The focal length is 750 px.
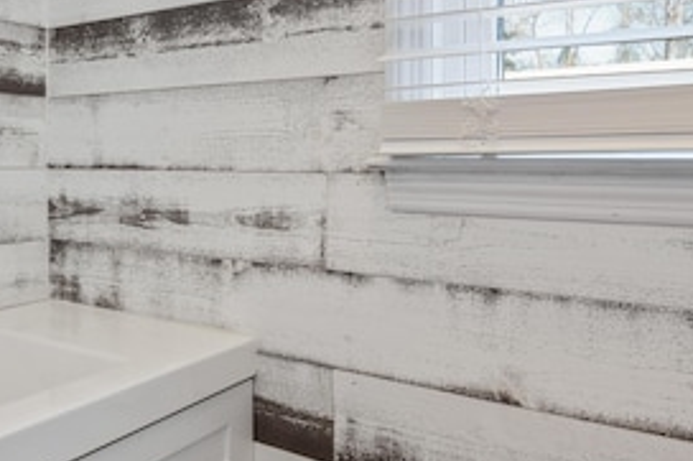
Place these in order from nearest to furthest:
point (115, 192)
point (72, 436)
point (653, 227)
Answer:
point (72, 436) < point (653, 227) < point (115, 192)

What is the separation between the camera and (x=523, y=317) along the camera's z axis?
44.6 inches

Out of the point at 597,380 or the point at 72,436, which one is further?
the point at 597,380

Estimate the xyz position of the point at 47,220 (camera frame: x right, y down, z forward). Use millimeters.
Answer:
(-644, -20, 1522)

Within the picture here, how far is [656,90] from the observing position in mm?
997

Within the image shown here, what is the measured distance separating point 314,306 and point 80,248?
558 mm

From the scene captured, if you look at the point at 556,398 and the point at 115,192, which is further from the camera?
the point at 115,192

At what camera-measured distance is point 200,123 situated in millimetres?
1343

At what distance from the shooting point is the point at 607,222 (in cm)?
107

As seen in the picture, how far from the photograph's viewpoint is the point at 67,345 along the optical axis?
1.19 meters

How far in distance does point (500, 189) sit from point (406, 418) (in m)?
0.38

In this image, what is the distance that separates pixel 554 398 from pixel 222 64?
29.0 inches

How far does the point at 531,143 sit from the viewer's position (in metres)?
1.07

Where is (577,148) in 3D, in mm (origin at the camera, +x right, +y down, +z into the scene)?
(280, -108, 1039)

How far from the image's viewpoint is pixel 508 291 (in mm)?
1139

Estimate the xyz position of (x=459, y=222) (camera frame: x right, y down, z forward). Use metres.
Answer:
(0.15, -0.01, 1.16)

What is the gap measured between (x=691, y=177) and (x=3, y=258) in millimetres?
1168

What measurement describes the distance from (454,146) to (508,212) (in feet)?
0.38

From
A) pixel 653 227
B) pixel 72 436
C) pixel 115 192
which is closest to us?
pixel 72 436

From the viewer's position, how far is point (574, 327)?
110 cm

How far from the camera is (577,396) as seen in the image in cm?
111

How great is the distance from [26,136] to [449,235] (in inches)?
34.4
